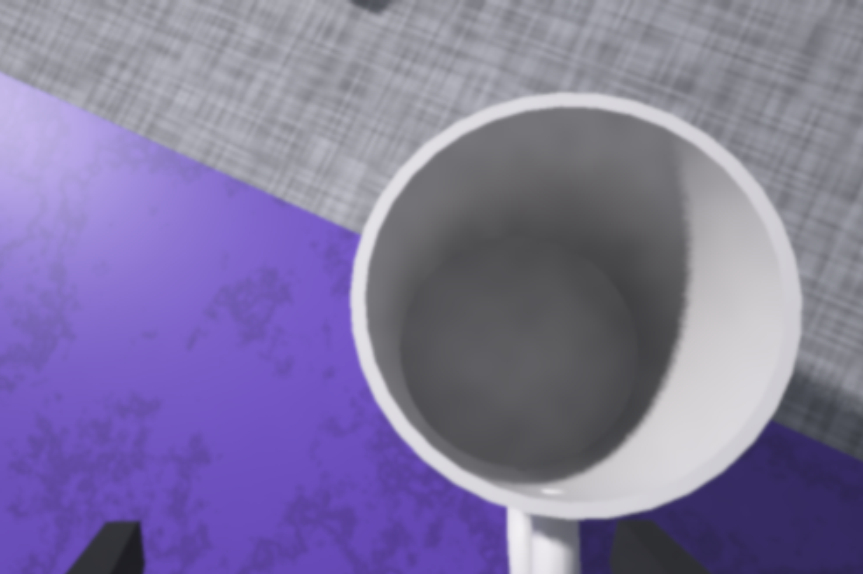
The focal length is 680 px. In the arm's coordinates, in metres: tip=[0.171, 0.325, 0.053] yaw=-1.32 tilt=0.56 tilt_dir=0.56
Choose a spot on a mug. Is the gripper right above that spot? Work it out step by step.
Mug: pixel (575, 319)
Where the gripper would land: (416, 477)
Error right in the image ≈ 0.056 m
Error up in the image ≈ 0.055 m
Image right, in the arm's axes = (cos(yaw), sin(yaw)) = (cos(-1.32), sin(-1.32)) = (0.248, -0.969)
Image up, in the arm's axes = (-sin(yaw), cos(yaw)) = (0.969, 0.248)
Move = error right · image right + error up · image up = 0.056 · (0.248, -0.969) + 0.055 · (0.969, 0.248) = (0.067, -0.041) m
Goal = tip + move = (0.171, 0.325) + (0.067, -0.041) = (0.238, 0.284) m
Length of the move = √(0.067² + (-0.041)²) = 0.079 m
Lined up (within 0.02 m)? 0.079 ≥ 0.02, so no
